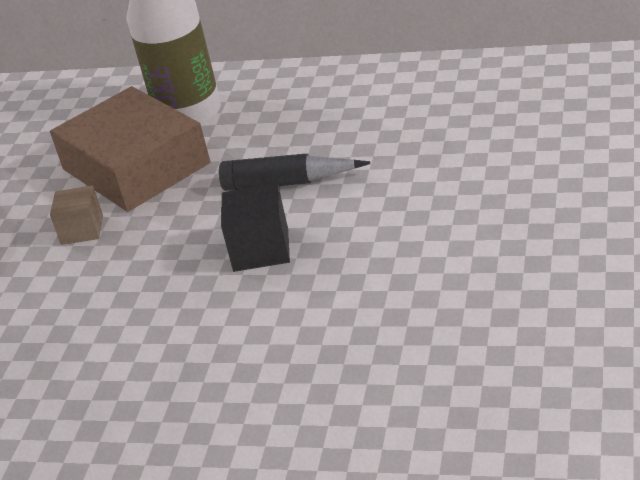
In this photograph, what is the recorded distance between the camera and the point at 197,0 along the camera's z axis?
1.159 metres

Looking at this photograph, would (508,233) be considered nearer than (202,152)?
Yes

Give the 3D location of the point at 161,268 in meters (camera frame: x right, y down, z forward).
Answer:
(-0.089, 0.016, 0.723)

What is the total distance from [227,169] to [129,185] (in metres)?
0.060

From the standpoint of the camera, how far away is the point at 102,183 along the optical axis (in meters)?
0.780

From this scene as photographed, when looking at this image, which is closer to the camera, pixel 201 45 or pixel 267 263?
pixel 267 263

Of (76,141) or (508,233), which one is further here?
(76,141)

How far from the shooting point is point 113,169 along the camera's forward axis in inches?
29.75

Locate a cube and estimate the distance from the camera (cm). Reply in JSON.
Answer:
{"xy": [255, 227], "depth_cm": 69.2}

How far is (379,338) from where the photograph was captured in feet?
2.119

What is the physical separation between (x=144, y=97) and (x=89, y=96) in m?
0.093

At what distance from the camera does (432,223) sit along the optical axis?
71.4cm

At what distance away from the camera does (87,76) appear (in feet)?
3.017

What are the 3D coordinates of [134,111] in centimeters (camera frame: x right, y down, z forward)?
(-11.7, -8.1, 80.6)

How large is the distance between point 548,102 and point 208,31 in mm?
468

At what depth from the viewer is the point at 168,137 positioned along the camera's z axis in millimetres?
774

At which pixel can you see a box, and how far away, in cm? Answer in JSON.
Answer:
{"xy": [130, 147], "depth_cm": 77.2}

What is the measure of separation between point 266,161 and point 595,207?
194mm

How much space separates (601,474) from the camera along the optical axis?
1.813 ft
